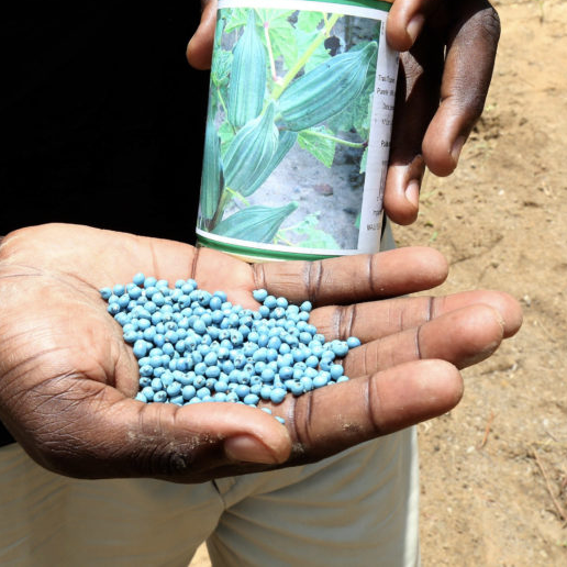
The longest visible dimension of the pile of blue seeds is 89mm.
